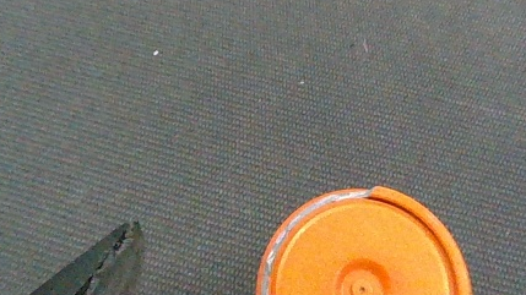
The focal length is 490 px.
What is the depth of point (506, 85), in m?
0.212
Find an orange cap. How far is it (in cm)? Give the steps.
Pixel: (364, 294)
Edges: (258, 288), (470, 288)
Size in the image = 470 - 258 = 212 px
Real size ~ 4.0 cm
Distance from the camera = focal length * real size / size in the image = 490 * 4.0 / 212 = 9.2 cm
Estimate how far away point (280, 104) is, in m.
0.205
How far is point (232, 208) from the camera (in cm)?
18.6
